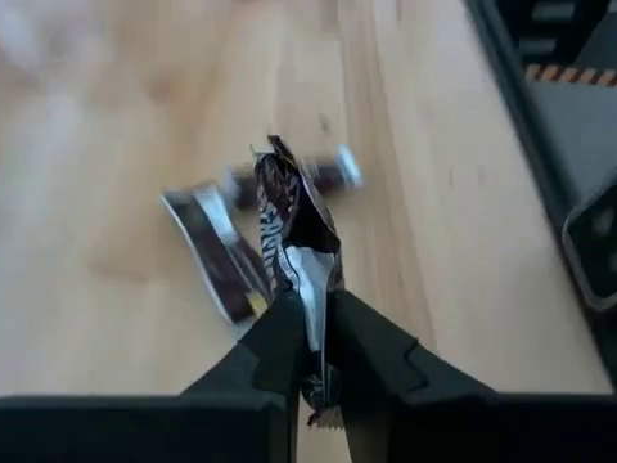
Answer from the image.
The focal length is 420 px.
### Work out how far the dark candy seen at (x=292, y=232) is from the camera's viewpoint.
It's 11.4 cm away.

### How far back from the lens is the spot at pixel (x=480, y=318)?
Around 18.6 cm.

### Depth of the spot at pixel (x=64, y=308) from the viewer?
18.5 cm or so.

### depth of the spot at pixel (x=494, y=278)
I'd say 19.7 cm.

### Tell me how far into the scene the spot at pixel (x=167, y=50) sits, measured from the camera.
Looks like 29.7 cm.

### Is the spot at pixel (x=441, y=302) or the spot at pixel (x=316, y=242) the nearer one?
Going with the spot at pixel (x=316, y=242).

### From this vantage point, how far off is the spot at pixel (x=546, y=247)?
Looks like 20.6 cm.

